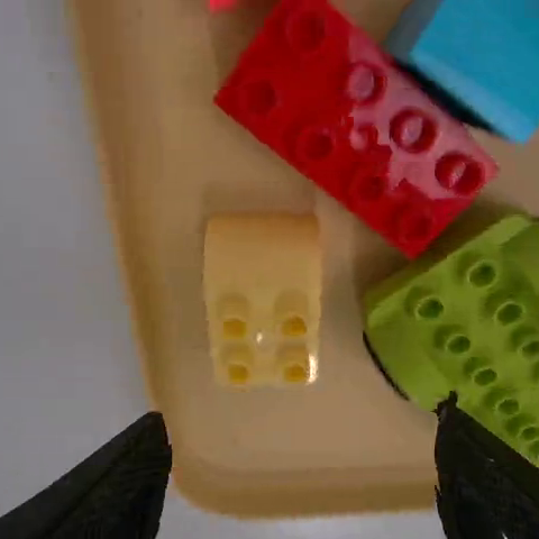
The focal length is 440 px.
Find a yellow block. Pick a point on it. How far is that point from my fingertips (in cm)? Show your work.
Where the fingertips would meet: at (302, 432), depth ≈ 9.5 cm
Yellow block: at (264, 304), depth ≈ 12.6 cm
Forward = object depth − fingertip depth = 12.6 − 9.5 = 3.1 cm
Right of the fingertips ≈ -1.1 cm
Down from the fingertips ≈ -2.6 cm
Distance = √(forward² + right² + down²) = √(3.1² + (-1.1)² + (-2.6)²) = 4.2 cm
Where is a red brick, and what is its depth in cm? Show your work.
Pixel: (353, 124)
Edges: (254, 39), (464, 208)
Size in the image = √((464 − 254)² + (208 − 39)²) = 270 px
Physical size ≈ 6.6 cm
Depth = focal length × physical size / size in the image = 440 × 6.6 / 270 = 10.8 cm
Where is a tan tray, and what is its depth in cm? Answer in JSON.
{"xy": [314, 494], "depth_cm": 18.5}
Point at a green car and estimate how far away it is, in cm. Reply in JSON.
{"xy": [504, 343], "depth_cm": 13.0}
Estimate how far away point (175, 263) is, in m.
0.139
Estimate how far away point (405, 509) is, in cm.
18.4
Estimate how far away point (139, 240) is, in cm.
13.1
